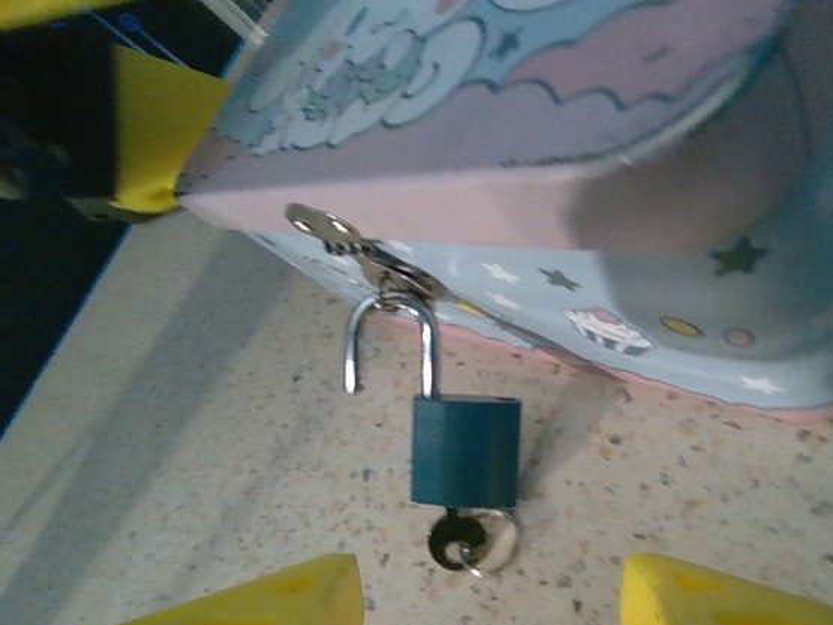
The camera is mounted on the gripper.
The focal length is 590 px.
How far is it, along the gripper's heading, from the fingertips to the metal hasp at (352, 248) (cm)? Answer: 5.2
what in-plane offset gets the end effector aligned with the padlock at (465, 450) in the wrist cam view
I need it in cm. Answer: left: 0.5; up: 0.1
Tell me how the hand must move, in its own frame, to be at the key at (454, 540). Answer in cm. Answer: left: 0.8; down: 2.3; forward: 3.4
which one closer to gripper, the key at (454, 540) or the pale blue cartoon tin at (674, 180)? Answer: key
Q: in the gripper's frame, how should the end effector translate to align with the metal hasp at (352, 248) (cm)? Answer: left: 2.8; up: 4.0
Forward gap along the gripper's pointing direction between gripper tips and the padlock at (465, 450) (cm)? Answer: 3.5
